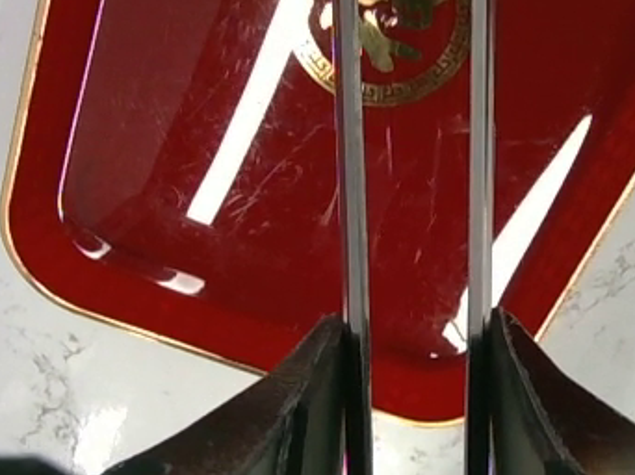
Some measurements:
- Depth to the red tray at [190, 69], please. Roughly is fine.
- About 22 cm
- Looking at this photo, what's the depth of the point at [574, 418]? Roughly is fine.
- About 9 cm
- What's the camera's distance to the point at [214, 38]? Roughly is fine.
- About 22 cm
